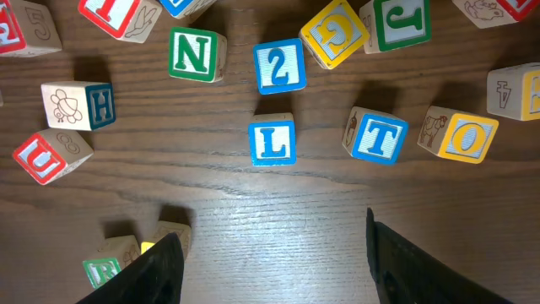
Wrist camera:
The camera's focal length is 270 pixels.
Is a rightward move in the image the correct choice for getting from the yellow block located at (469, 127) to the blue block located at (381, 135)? no
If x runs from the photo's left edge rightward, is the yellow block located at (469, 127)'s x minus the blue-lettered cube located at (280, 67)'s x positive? yes
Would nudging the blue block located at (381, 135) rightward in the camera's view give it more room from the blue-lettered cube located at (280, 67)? yes
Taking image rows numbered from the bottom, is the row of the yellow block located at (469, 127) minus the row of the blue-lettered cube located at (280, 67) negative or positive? negative
